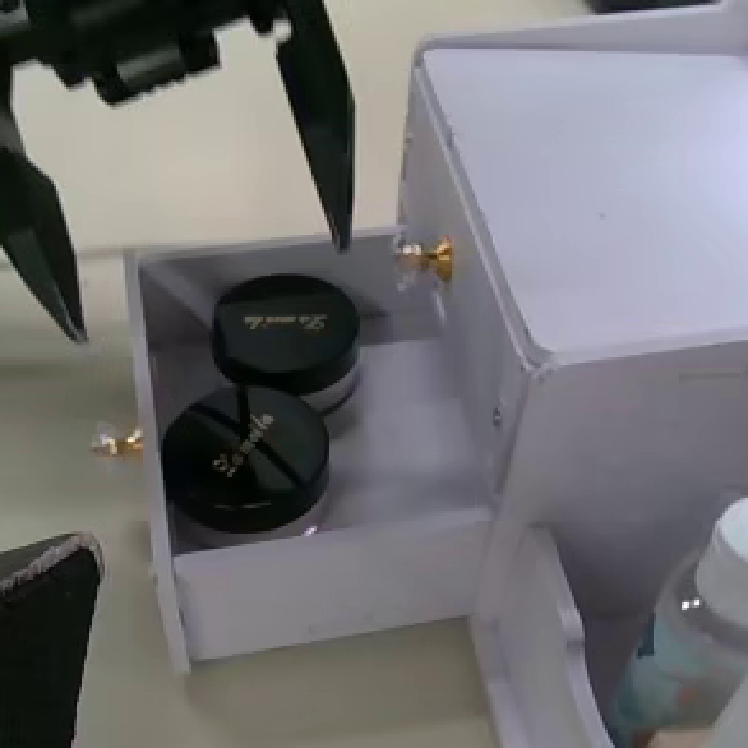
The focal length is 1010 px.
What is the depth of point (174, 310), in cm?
36.9
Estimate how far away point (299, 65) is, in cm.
29.9
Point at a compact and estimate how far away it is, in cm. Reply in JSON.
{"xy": [287, 328], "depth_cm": 34.9}
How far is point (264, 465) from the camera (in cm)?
31.0
